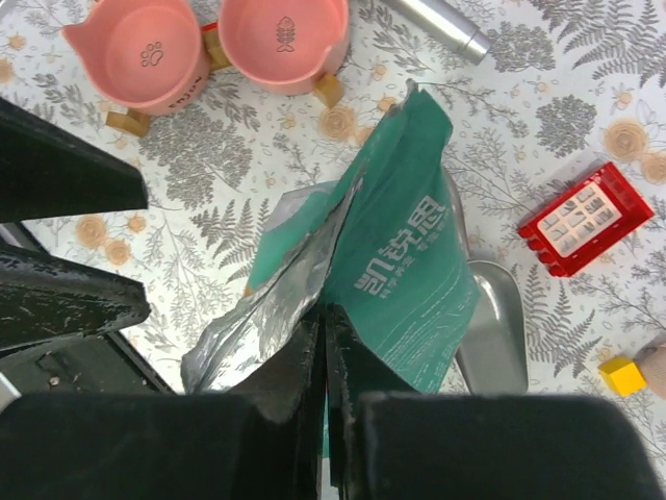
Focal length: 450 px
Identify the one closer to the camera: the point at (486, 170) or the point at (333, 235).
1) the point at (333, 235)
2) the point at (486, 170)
1
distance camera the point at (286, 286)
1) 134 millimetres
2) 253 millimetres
1
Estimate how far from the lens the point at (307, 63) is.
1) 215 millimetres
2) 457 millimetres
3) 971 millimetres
2
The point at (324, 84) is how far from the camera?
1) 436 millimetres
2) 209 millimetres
1
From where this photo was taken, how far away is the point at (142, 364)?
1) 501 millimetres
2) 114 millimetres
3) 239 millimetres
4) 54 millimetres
1
